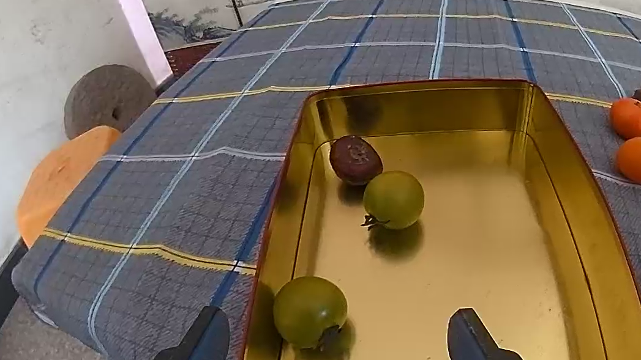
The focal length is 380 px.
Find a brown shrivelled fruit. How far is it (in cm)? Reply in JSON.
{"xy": [356, 160], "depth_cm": 25.0}
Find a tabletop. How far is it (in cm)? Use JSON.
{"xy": [188, 190], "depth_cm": 29.7}
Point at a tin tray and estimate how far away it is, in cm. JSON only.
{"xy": [605, 227], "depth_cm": 15.8}
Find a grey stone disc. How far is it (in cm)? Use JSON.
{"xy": [106, 99], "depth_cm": 132.0}
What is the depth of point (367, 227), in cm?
23.8
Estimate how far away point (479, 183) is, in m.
0.246
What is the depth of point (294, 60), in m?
0.431
